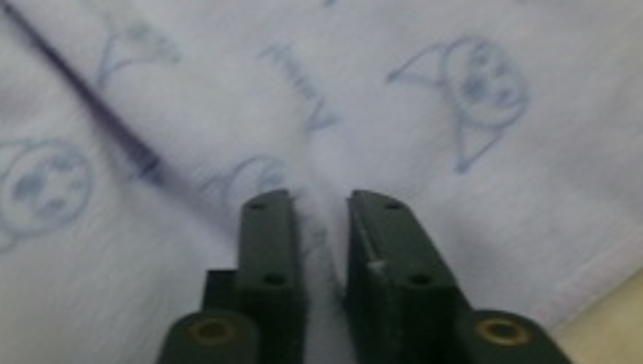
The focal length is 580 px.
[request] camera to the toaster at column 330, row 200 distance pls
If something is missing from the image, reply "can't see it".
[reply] can't see it
[request] Find the towel. Give the pixel, then the depth in mm. If something is missing from the image, reply "can't see it".
[reply] column 105, row 84, 128 millimeters
[request] Do you think pixel column 408, row 303 or pixel column 612, row 156 is closer to the camera?
[reply] pixel column 408, row 303
